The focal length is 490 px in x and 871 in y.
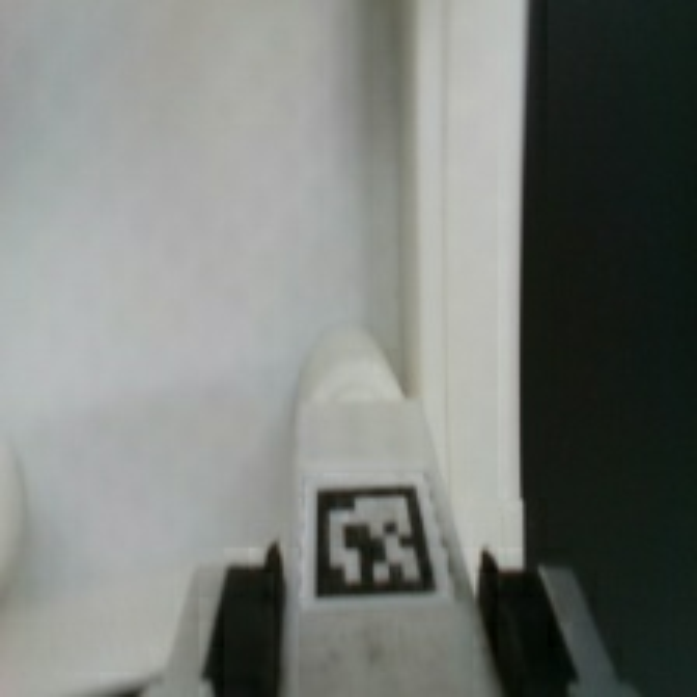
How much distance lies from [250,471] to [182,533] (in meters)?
0.024

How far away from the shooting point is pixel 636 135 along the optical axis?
161mm

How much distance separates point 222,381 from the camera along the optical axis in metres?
0.151

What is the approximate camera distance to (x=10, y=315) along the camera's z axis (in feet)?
0.462

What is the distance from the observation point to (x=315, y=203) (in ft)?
0.483

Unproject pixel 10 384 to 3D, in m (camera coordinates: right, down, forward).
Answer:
(-0.100, 0.007, 0.143)

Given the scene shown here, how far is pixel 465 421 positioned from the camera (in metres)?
0.135

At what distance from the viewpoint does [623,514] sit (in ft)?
0.590

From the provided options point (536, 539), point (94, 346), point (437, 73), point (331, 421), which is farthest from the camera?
point (536, 539)

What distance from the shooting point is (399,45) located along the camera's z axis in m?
0.144

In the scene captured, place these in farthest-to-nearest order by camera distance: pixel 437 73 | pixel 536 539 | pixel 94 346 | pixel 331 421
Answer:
1. pixel 536 539
2. pixel 94 346
3. pixel 437 73
4. pixel 331 421

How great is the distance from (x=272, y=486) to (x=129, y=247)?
0.059 meters

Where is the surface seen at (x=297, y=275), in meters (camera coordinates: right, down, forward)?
(-0.017, -0.012, 0.150)

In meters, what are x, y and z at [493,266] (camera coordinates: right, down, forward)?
(0.037, -0.011, 0.130)

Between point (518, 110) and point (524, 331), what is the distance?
53mm

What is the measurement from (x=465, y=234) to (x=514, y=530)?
5.1 centimetres

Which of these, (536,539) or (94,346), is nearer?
(94,346)

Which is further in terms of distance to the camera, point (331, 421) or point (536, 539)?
point (536, 539)

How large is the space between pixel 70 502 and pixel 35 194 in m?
0.052

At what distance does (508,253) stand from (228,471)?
0.301 ft

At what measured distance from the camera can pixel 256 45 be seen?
0.139 metres

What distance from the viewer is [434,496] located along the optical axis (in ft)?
0.278

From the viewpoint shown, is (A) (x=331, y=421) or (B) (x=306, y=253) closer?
(A) (x=331, y=421)
